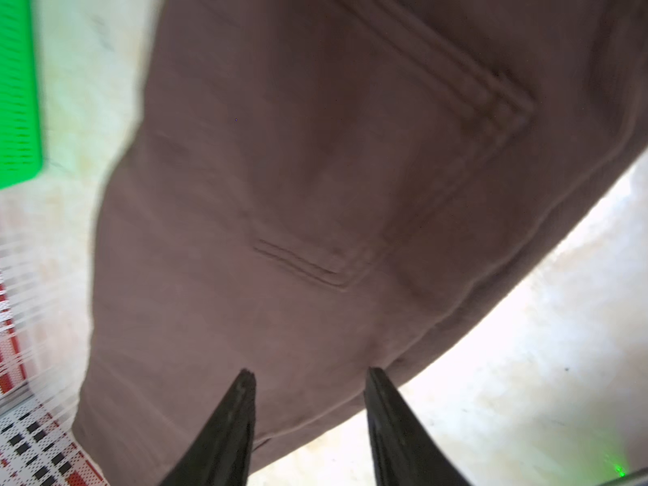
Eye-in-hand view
[request] farther from camera: the spot at [351, 94] than the spot at [65, 434]? Write 1 for yes and 0 for no.
[reply] 0
[request] So how far away from us is the trousers located at [315, 168] in this picture (centimeters)? Leave out the unit.
[reply] 13.5
[request] How far does the spot at [528, 276] lie from the point of view of this shot (centimeters)? Leave out the unit.
[reply] 12.9
[request] The spot at [291, 146] or the spot at [237, 392]: which one is nearer the camera?
[reply] spot at [237, 392]
[request] does the spot at [40, 301] exceed 74 cm in distance from the camera
Write 1 for yes and 0 for no.
[reply] 0
[request] What is the distance between the camera and the spot at [619, 25] (centimeters)? Leave out the unit.
[reply] 8.7
[request] What's the length of the vector from the spot at [237, 392] to the trousers located at [315, 168] (centimeters)? Leave out the unit.
[reply] 9.7
